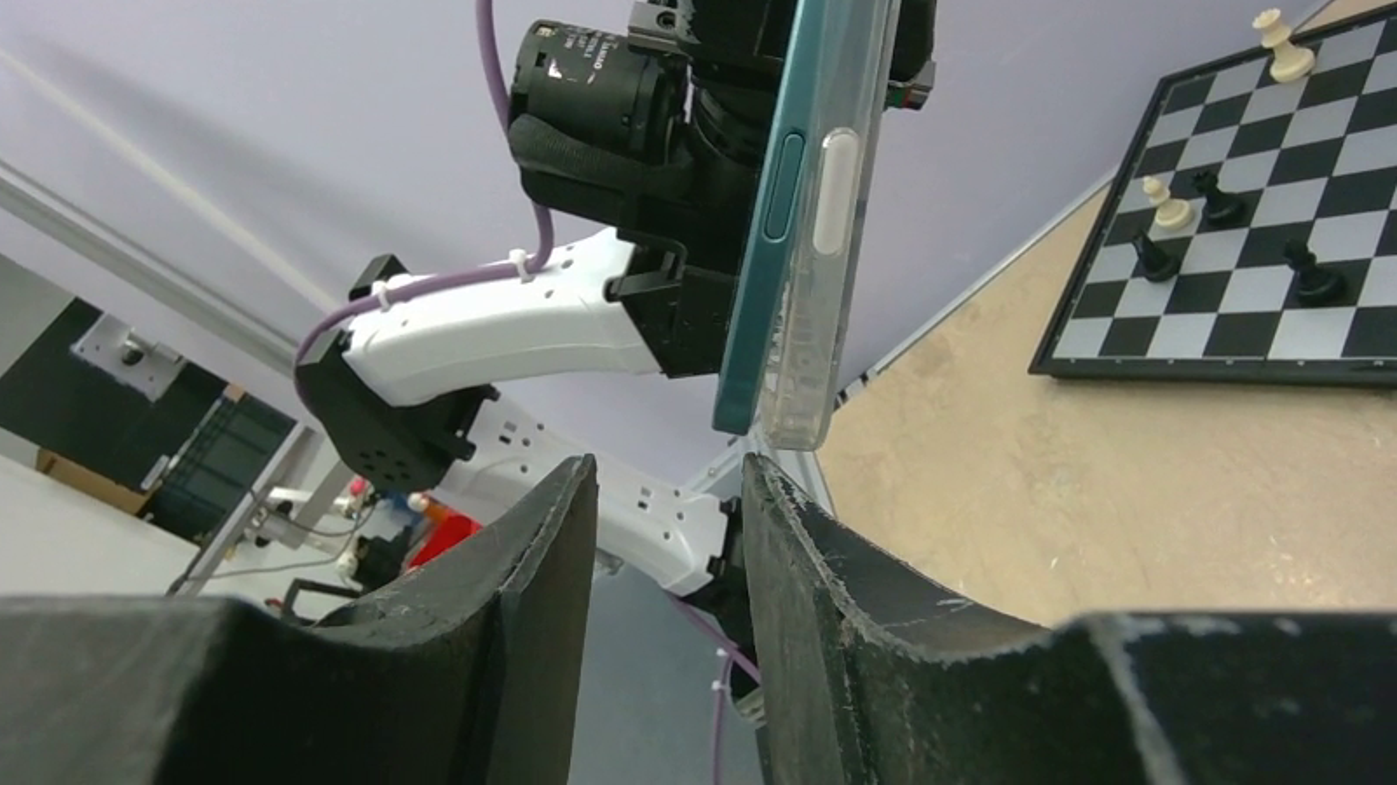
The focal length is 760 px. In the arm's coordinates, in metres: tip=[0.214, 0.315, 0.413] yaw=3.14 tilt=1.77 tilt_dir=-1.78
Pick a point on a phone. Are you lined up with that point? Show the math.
Phone: at (789, 318)
Spot straight below the gripper: below the picture
Gap right in the picture ≈ 0.044 m
Gap up in the picture ≈ 0.003 m
Picture right, in the arm's axes = (cos(yaw), sin(yaw)) = (cos(3.14), sin(3.14)) = (-1.000, 0.002)
Picture up, in the arm's axes = (-sin(yaw), cos(yaw)) = (-0.002, -1.000)
Move = gap right * picture right + gap up * picture up = 0.044 * (-1.000, 0.002) + 0.003 * (-0.002, -1.000) = (-0.044, -0.003) m
Goal = tip + move = (0.214, 0.315) + (-0.044, -0.003) = (0.170, 0.312) m
Length of the move = sqrt((-0.044)^2 + (-0.003)^2) = 0.044 m
Lined up (within 0.02 m)? 0.044 >= 0.02, so no
